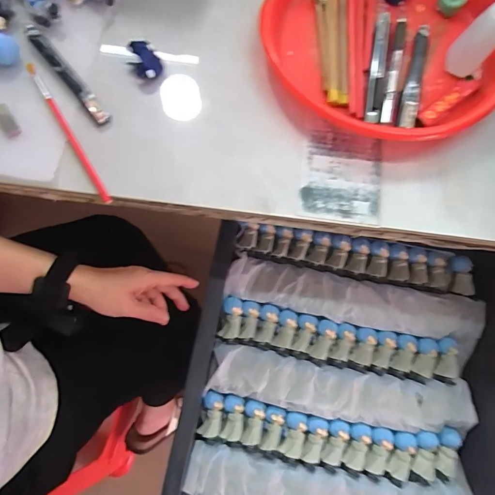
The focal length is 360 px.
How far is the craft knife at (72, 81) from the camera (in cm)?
37.2
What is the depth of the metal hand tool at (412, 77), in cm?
37.7
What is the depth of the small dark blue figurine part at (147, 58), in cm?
37.6
